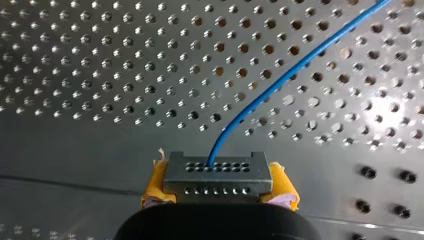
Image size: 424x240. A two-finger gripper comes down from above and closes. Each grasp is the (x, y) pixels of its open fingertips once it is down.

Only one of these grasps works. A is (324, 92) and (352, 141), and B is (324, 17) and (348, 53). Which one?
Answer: B

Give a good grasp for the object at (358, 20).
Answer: [[322, 15], [350, 55]]

